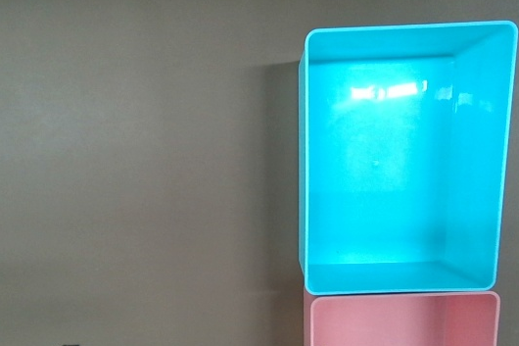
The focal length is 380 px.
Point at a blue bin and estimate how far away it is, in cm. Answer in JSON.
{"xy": [404, 104], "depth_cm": 53.9}
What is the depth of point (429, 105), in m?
0.54
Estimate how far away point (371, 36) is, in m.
0.45
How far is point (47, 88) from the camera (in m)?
0.55
